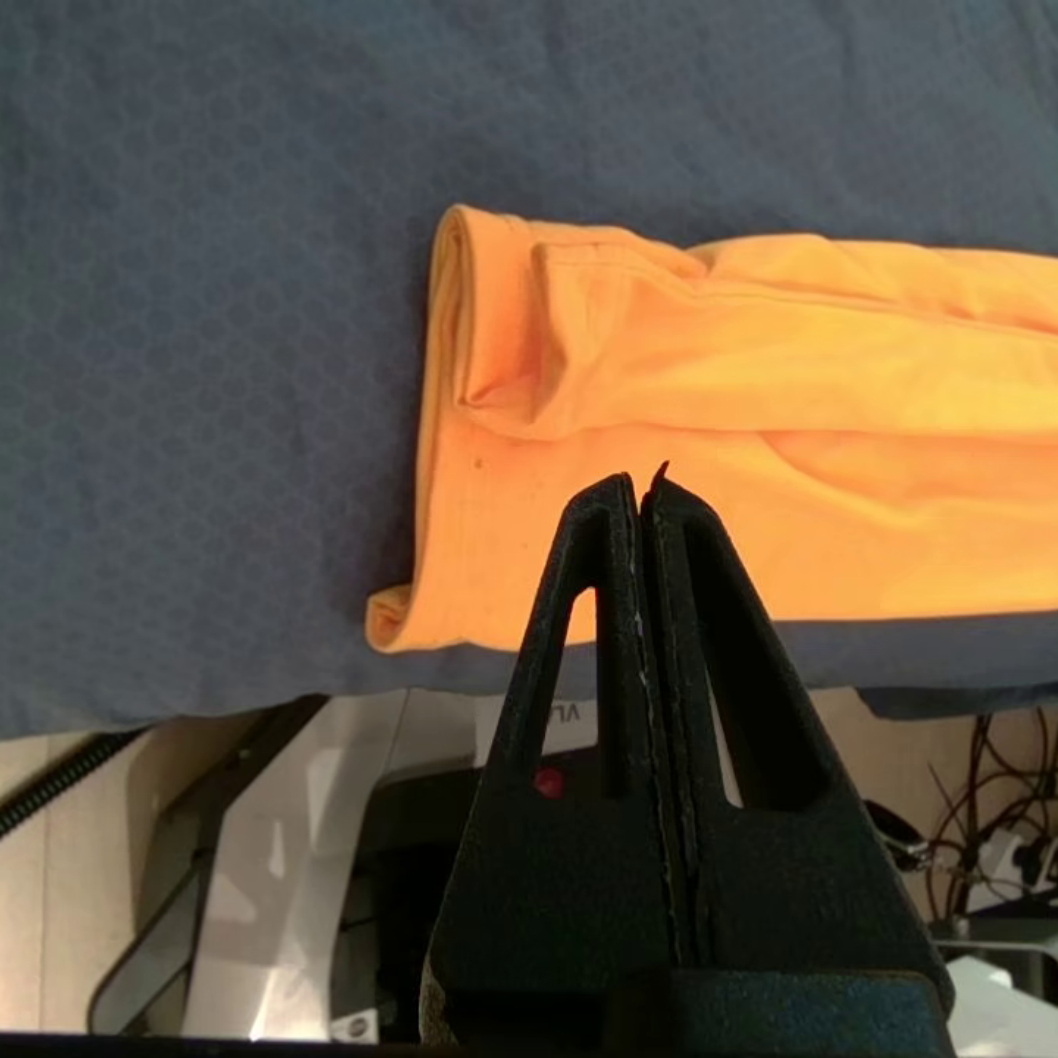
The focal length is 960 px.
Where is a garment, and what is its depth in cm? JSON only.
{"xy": [979, 431], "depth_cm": 36.4}
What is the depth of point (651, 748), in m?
0.088
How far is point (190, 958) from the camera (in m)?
0.573
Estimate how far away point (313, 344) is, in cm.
25.1
